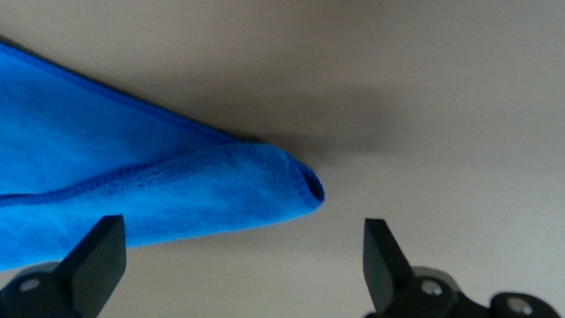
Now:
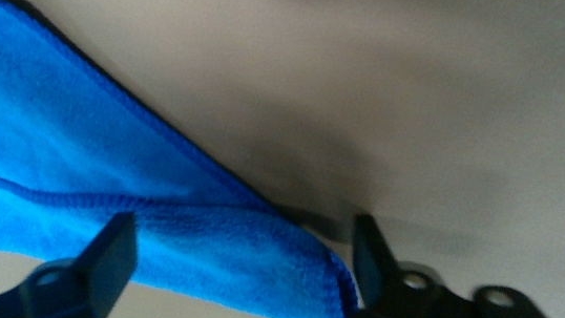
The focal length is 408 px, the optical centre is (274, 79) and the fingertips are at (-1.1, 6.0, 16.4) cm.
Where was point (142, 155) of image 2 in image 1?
[128, 130]
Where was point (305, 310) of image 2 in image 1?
[284, 201]
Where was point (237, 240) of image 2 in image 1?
[220, 167]
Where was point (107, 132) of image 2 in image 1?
[95, 120]
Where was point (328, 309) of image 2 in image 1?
[299, 192]
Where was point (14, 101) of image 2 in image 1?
[10, 118]
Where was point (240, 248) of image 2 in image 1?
[224, 173]
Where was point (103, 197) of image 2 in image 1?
[106, 176]
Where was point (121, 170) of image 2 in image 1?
[115, 146]
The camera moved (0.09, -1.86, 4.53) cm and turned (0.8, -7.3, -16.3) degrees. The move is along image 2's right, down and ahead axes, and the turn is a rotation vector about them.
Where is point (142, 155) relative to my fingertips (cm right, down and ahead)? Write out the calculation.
Match in image 1: (128, 130)
Lens distortion: small
Corrected for the turn = (128, 130) rotated by (-0.8, 7.3, 16.3) degrees = (175, 99)
Disparity in y = 99 - 155 = -56 px
Pixels from centre = 99 - 79 = 20 px
Depth = (focal length * move down - pixels from centre * move ahead) / disparity = (408 * (-1.86) - 20 * 4.53) / (-56) = (-758.88 - 90.6) / (-56) = -849.48 / (-56) = 15.2 cm
Right of the camera = (x - centre x) * depth / focal length = (142 - 274) * 15.2 / 408 = -4.9 cm
Down from the camera = (y - centre y) * depth / focal length = (155 - 79) * 15.2 / 408 = 2.8 cm
From the fingertips = (right, down, depth) - fingertips = (-4.9, 2.8, 15.2) - (-1.1, 6.0, 16.4) = (-3.8, -3.2, -1.2) cm
Between the fingers? no
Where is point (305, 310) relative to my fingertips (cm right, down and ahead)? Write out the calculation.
Match in image 1: (284, 201)
Lens distortion: small
Corrected for the turn = (284, 201) rotated by (-0.8, 7.3, 16.3) degrees = (300, 213)
Disparity in y = 213 - 310 = -97 px
Pixels from centre = 213 - 79 = 134 px
Depth = (focal length * move down - pixels from centre * move ahead) / disparity = (408 * (-1.86) - 134 * 4.53) / (-97) = (-758.88 - 607.02) / (-97) = -1365.9 / (-97) = 14.1 cm
Right of the camera = (x - centre x) * depth / focal length = (305 - 274) * 14.1 / 408 = 1.1 cm
Down from the camera = (y - centre y) * depth / focal length = (310 - 79) * 14.1 / 408 = 8.0 cm
From the fingertips = (right, down, depth) - fingertips = (1.1, 8.0, 14.1) - (-1.1, 6.0, 16.4) = (2.2, 2.0, -2.3) cm
Between the fingers? no
